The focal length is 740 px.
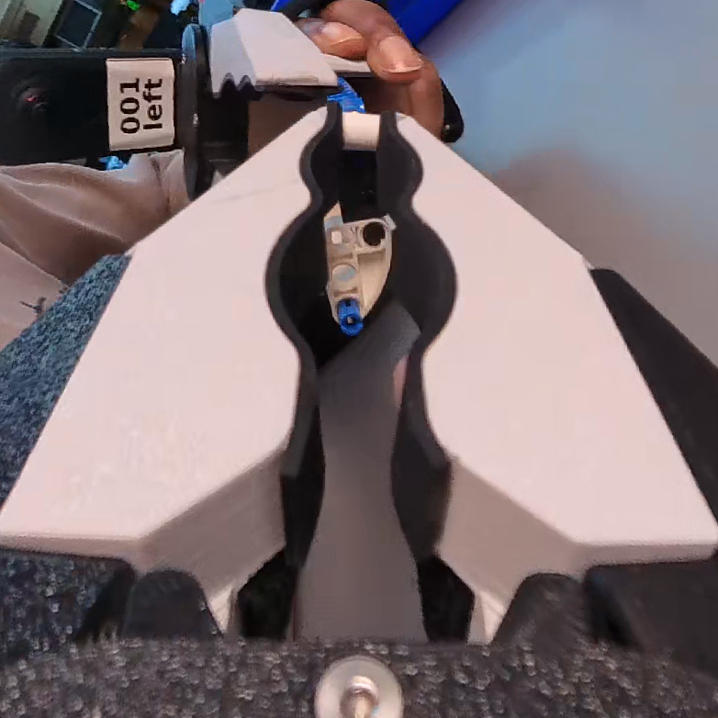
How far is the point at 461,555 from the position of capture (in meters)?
0.081

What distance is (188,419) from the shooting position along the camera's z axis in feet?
0.254

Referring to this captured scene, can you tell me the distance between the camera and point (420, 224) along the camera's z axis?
101 millimetres

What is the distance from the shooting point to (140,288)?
91mm

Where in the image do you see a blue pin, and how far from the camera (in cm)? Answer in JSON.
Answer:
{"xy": [351, 318], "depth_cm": 19.9}

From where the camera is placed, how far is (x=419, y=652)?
5.9 cm

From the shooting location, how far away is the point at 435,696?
0.057 m
